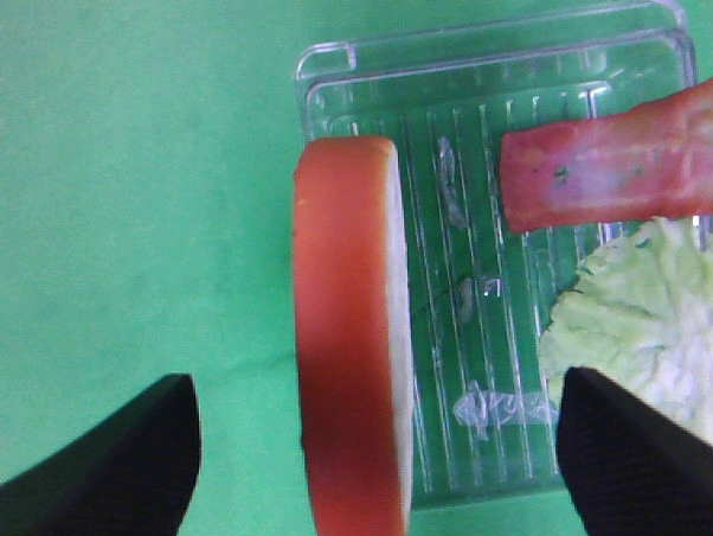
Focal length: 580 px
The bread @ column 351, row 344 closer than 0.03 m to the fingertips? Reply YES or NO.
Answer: YES
